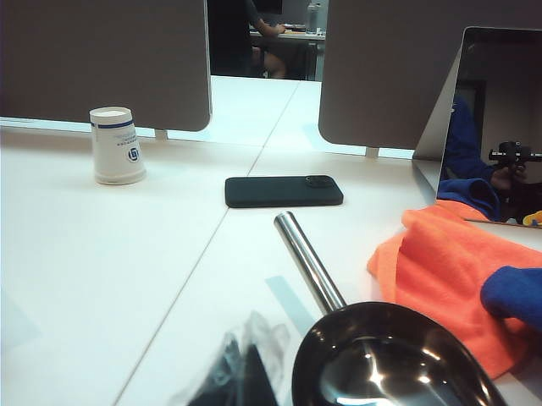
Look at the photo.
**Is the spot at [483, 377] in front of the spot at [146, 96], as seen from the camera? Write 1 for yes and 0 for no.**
1

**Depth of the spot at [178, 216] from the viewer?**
479 mm

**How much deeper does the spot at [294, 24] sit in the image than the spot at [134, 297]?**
3366 mm

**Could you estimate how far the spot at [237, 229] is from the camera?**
456 mm

